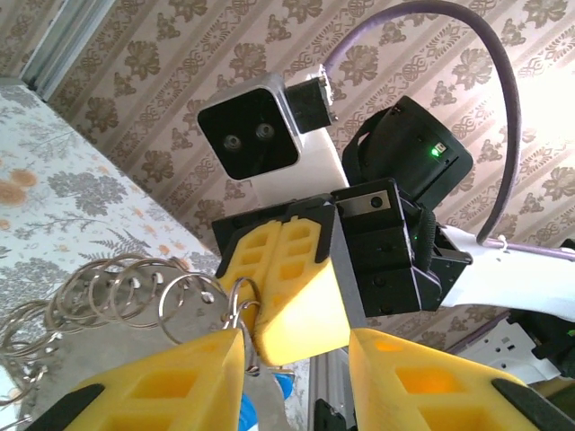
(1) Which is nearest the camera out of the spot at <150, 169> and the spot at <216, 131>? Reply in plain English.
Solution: That's the spot at <216, 131>.
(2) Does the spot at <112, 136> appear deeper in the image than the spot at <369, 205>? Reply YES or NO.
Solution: YES
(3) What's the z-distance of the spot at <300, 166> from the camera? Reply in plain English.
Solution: Around 18.3 centimetres.
